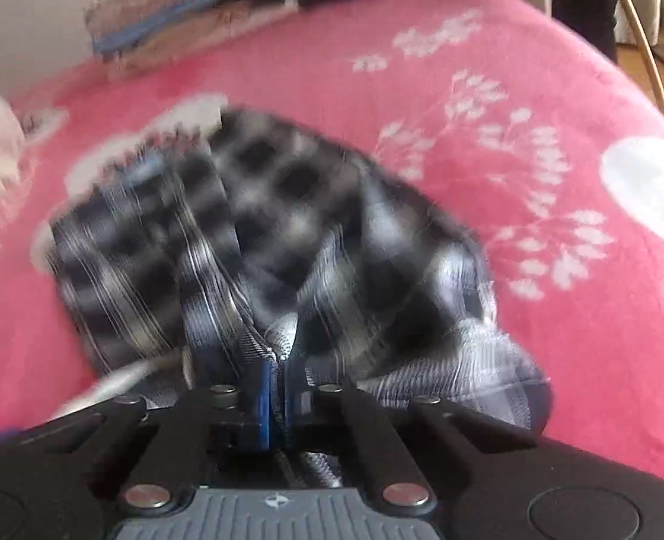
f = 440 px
Query: Roughly how far is the point at (315, 238) from the point at (600, 165) in the actual scene, in inches?
Result: around 8.0 in
Query: Roughly how far is the point at (413, 468) from the point at (560, 297) in the actual scene, in inches?
Result: around 7.4 in
Query: Roughly how far is the point at (61, 42) from the point at (337, 165) in the actual scene, in inches?
Result: around 78.5 in
Query: If I'm looking through this camera, how far away is the point at (61, 42), in inches?
Result: around 60.6 in
Query: Depth estimate for the point at (315, 238), please. Give it in inches.
Result: around 10.7 in
Query: Compare the point at (560, 297) with the point at (578, 94): which one is closer to the camera?
Result: the point at (560, 297)
Query: Does the point at (413, 468) or the point at (600, 165) sit farther from the camera?
Result: the point at (600, 165)
Query: More than 10 in between the camera and the point at (337, 165)? (Y/N)
Result: Y
